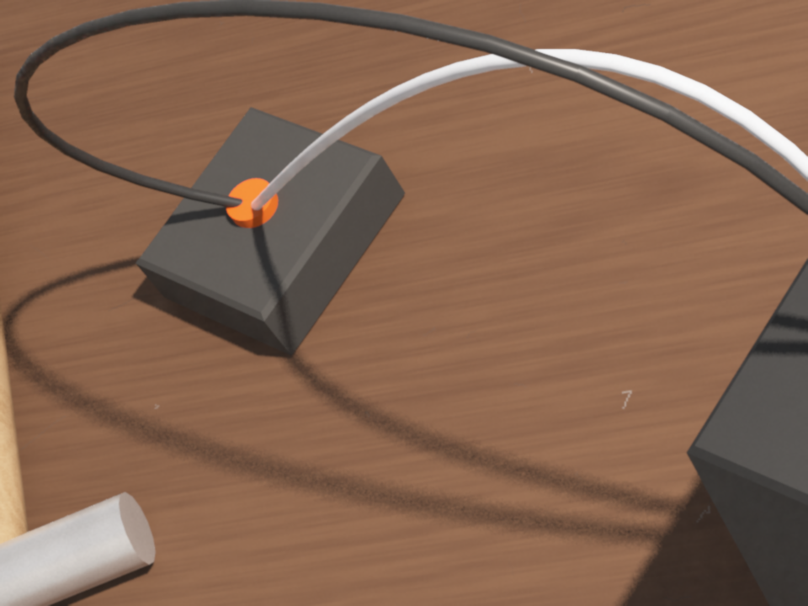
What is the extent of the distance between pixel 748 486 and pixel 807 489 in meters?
0.019

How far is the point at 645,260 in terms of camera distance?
730mm

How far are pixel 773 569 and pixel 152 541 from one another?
246 millimetres

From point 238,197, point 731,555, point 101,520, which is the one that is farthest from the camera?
point 238,197

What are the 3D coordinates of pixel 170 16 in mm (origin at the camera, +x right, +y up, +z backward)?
(-59, 73, -533)

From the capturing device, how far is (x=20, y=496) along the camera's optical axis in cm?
75.9

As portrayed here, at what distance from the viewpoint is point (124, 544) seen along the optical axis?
720 mm

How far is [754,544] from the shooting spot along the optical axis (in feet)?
1.901

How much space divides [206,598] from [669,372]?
0.176 m

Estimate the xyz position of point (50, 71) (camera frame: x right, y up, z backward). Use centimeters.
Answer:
(-15.1, 9.8, -89.5)

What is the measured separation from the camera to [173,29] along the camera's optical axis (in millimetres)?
881

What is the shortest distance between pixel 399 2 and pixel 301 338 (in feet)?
0.519

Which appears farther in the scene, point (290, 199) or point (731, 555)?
point (290, 199)

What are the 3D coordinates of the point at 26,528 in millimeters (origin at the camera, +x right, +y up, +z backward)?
(-135, -81, -753)

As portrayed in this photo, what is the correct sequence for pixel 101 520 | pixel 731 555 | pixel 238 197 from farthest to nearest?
1. pixel 238 197
2. pixel 101 520
3. pixel 731 555

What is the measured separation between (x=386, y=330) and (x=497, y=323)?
4.3cm

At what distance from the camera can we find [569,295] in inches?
28.90

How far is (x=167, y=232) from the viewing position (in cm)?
78.1

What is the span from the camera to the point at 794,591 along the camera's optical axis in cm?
59.5

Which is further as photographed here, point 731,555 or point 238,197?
point 238,197

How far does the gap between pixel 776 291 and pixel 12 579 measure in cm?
28.0

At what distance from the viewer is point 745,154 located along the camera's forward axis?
1.573 feet

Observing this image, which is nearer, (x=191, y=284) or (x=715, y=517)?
(x=715, y=517)
